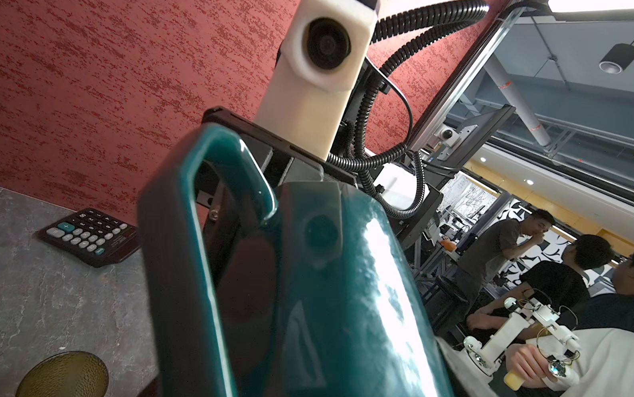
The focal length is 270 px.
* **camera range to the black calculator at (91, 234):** 494 millimeters
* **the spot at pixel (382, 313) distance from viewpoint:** 70 millimeters
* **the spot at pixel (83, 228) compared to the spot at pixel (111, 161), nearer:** the spot at pixel (83, 228)
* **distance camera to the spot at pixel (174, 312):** 51 millimeters
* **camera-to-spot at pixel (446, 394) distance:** 65 millimeters
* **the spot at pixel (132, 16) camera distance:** 483 millimeters
